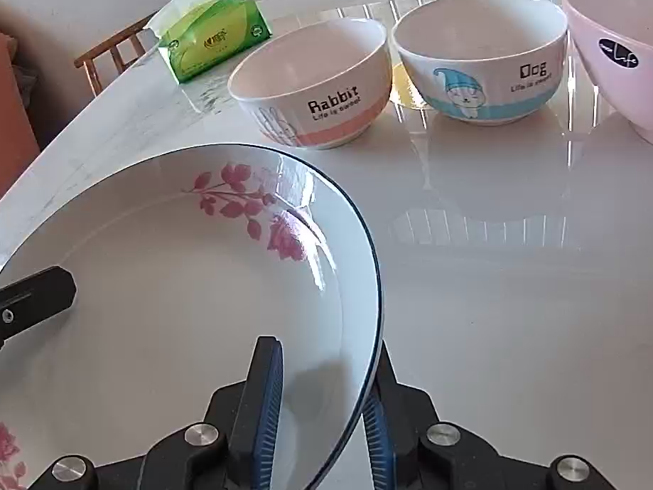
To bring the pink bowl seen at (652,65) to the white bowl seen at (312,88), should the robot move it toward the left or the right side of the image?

left

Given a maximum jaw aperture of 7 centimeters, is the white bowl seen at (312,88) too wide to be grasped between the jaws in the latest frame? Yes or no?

Yes.

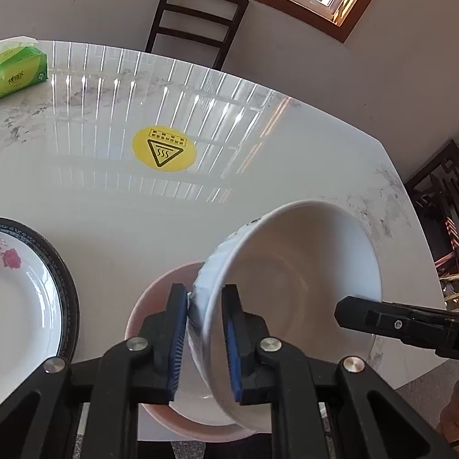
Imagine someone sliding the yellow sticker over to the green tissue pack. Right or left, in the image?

left

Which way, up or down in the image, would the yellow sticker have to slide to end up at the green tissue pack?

up

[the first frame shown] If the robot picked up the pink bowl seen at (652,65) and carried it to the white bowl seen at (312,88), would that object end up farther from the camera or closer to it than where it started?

farther

